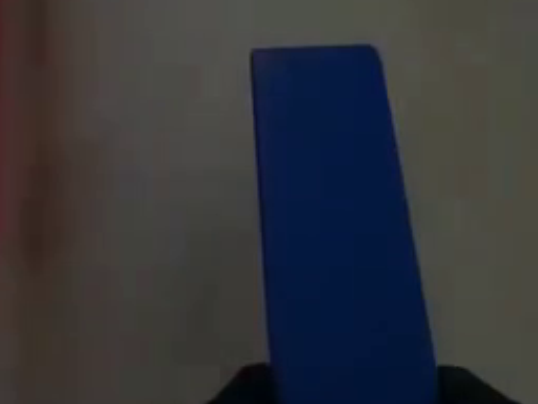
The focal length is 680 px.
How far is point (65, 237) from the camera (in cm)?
14.8
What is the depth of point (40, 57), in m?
0.170
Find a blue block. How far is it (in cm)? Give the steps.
Location: (350, 329)
Edges: (264, 262), (412, 250)
Apparent size = sqrt((412 - 264)**2 + (262 - 250)**2) = 148 px
True size ~ 2.3 cm
Depth = focal length * true size / apparent size = 680 * 2.3 / 148 = 10.6 cm
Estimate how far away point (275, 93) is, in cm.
12.0
